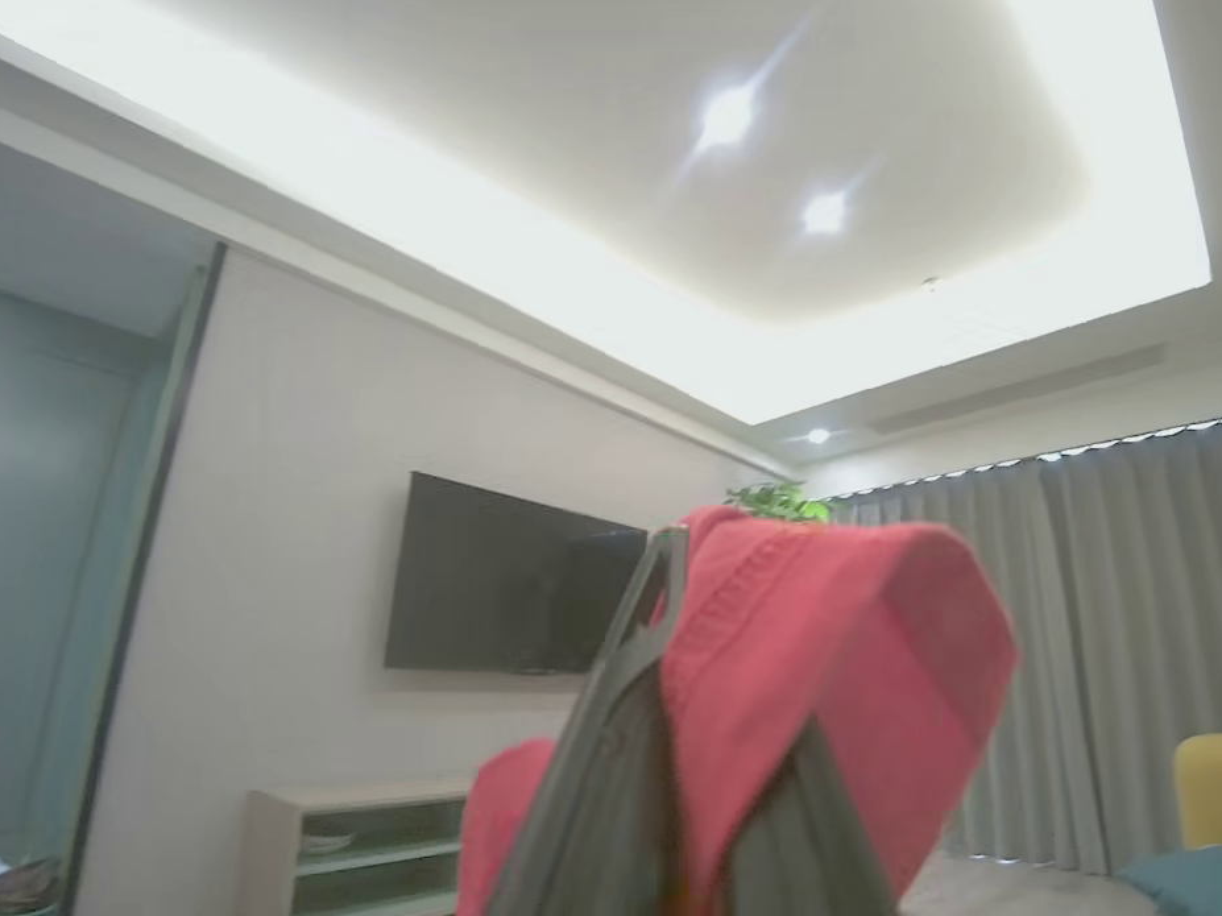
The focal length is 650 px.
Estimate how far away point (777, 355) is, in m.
3.424
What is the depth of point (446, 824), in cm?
206.0
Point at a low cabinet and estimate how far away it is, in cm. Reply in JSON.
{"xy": [361, 824], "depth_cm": 190.4}
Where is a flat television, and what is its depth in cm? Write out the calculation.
Pixel: (510, 575)
Endpoints: (499, 672), (529, 501)
Span in pixels = √((529 − 499)² + (672 − 501)²) = 174 px
True span ≈ 70.6 cm
Depth = focal length × true span / span in pixels = 650 × 70.6 / 174 = 263.7 cm
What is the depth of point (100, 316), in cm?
270.3
